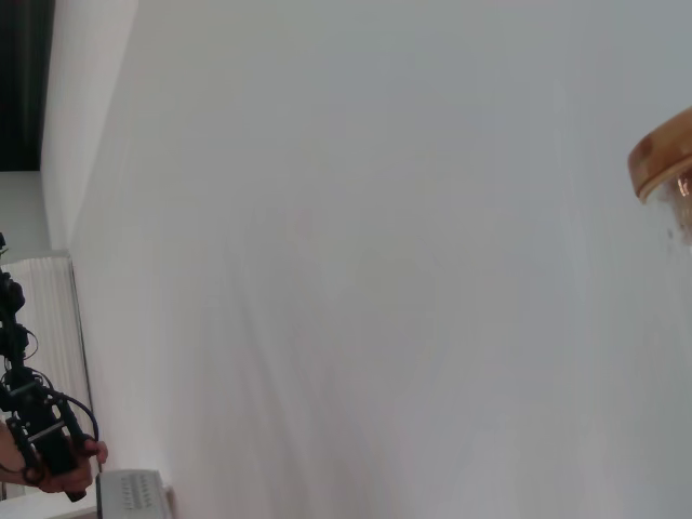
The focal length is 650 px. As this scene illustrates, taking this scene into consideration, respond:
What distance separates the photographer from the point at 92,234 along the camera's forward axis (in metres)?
2.068

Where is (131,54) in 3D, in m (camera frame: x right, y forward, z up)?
(-0.506, 1.506, 0.472)

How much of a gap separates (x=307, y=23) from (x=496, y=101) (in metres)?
0.339

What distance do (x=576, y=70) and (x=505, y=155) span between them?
86 millimetres

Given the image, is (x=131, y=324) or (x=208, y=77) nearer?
(x=208, y=77)

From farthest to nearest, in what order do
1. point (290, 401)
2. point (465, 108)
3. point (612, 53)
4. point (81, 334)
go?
point (81, 334)
point (290, 401)
point (465, 108)
point (612, 53)

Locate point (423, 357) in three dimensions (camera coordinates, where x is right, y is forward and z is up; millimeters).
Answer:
(67, 630, -93)

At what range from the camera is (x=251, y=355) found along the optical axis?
1003 mm

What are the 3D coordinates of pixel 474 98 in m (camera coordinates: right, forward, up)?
(0.101, 0.549, 0.136)

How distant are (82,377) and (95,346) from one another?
43.9 centimetres

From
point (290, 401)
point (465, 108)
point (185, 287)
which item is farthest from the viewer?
point (185, 287)

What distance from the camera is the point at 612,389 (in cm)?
45.5

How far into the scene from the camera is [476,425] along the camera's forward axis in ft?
1.880

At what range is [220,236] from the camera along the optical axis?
3.555 feet

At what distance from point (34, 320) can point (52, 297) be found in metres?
0.111

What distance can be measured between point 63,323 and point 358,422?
2.184 metres

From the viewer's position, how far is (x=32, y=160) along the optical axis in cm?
369.9

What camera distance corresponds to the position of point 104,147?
184.7 centimetres

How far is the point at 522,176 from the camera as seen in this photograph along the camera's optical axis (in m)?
0.510

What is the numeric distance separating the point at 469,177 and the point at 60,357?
2.373 m

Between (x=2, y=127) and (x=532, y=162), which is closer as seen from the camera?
(x=532, y=162)

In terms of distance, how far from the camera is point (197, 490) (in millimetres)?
1295

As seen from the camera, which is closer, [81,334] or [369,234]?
[369,234]
